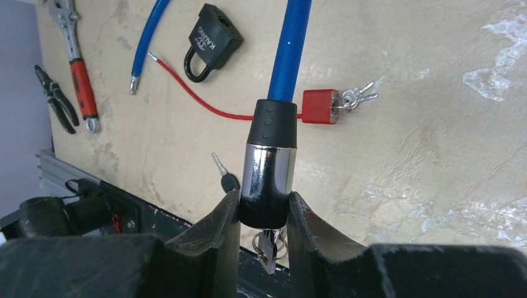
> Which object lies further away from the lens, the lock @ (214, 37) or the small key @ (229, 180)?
Probably the small key.
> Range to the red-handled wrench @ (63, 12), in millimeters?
461 millimeters, roughly.
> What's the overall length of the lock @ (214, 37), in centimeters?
close to 8.8 centimeters
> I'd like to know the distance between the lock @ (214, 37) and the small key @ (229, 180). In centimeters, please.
It comes to 17.5 centimeters.
